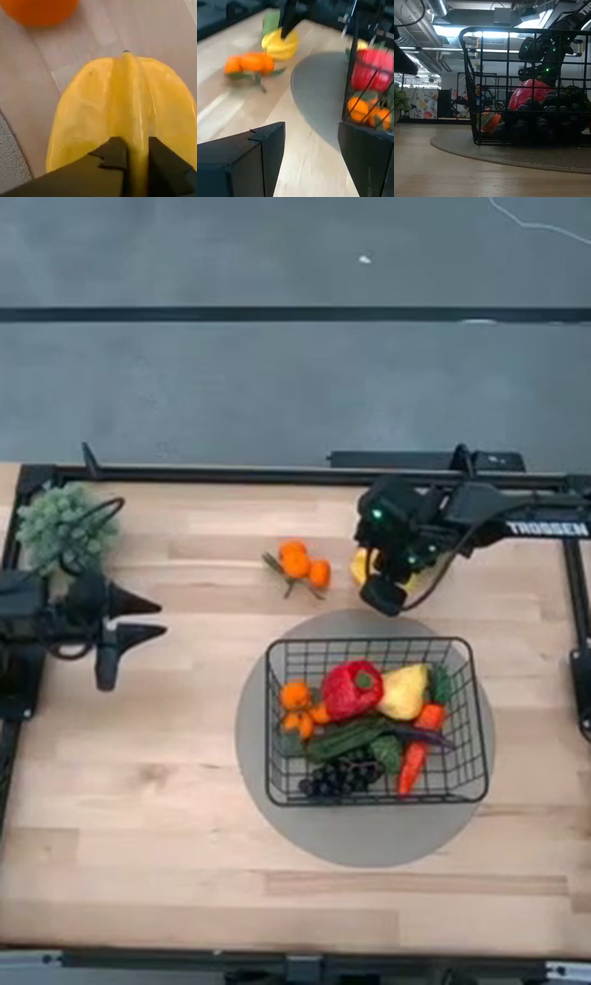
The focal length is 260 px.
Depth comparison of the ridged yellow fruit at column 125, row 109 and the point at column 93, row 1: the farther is the point at column 93, row 1.
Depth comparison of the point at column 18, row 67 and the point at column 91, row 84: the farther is the point at column 18, row 67.
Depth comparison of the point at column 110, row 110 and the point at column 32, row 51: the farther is the point at column 32, row 51.
